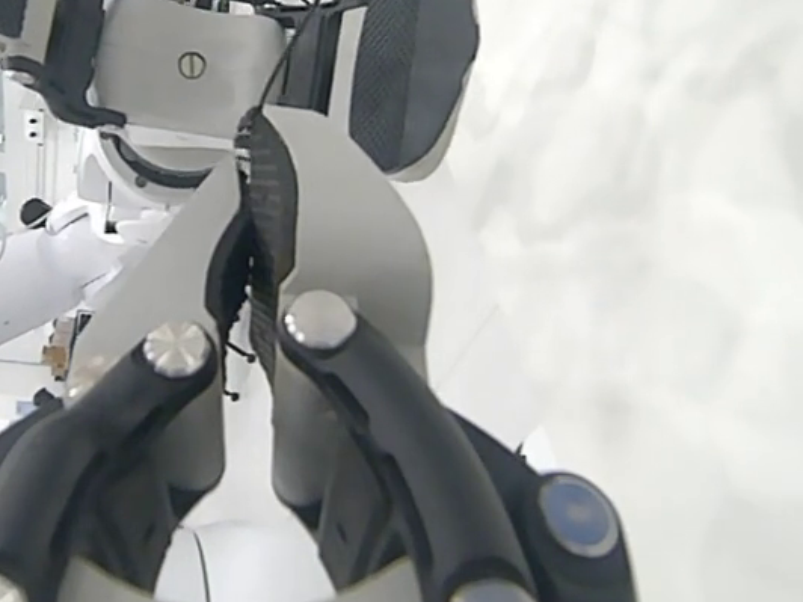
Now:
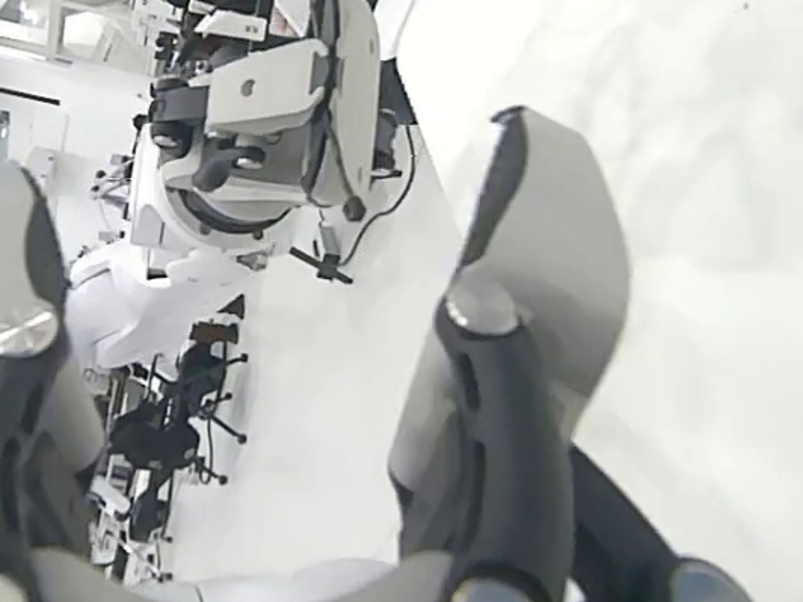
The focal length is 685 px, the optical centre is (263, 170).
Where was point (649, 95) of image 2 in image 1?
[660, 25]
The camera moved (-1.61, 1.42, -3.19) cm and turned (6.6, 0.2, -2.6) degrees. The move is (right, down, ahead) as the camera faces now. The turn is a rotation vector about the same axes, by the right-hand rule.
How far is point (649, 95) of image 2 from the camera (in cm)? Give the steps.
Match in image 1: (660, 25)
Lens distortion: small
Corrected for the turn = (660, 25) rotated by (-6.6, -0.2, 2.6) degrees = (655, 124)
Disparity in y = 124 - 95 = 29 px
Pixels from centre = 124 - 170 = -46 px
Depth = (focal length * move down - pixels from centre * move ahead) / disparity = (685 * 1.42 - (-46) * (-3.19)) / 29 = (972.7 - 146.74) / 29 = 825.96 / 29 = 28.5 cm
